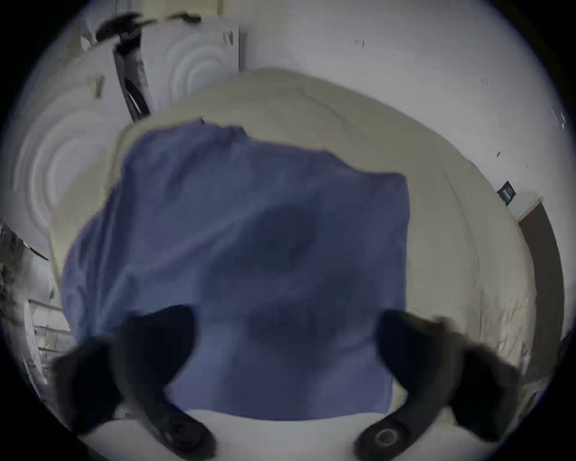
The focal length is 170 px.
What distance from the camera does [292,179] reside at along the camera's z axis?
0.192 m

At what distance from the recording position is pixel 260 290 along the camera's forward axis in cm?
13.3

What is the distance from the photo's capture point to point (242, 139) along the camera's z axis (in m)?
0.224

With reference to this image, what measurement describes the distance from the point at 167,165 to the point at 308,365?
27.9 centimetres

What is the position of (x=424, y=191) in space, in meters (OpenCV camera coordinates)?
(0.231, -0.068, 0.224)

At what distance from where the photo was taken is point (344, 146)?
242 mm

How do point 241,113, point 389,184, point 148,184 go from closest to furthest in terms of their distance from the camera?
point 148,184 → point 389,184 → point 241,113

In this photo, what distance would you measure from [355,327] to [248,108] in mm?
398

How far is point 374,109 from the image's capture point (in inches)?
15.72

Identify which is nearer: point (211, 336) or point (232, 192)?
point (211, 336)

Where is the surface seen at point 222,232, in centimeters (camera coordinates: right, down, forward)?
(-6.3, 0.1, 15.4)

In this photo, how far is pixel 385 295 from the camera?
14.0cm

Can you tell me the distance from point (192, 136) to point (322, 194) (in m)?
0.226

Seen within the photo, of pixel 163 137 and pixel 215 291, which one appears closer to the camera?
pixel 215 291

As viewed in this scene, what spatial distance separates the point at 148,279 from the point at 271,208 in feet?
0.473

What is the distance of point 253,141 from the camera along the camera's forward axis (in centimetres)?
22.3

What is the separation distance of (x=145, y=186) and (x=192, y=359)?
0.684ft

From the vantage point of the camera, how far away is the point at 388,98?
1.918 feet

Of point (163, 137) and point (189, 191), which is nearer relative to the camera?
point (189, 191)

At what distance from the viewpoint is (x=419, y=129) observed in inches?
16.83

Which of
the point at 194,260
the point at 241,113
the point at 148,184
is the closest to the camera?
the point at 194,260

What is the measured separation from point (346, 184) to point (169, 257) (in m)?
0.215

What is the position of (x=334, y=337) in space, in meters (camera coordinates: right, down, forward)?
(0.038, 0.088, 0.120)
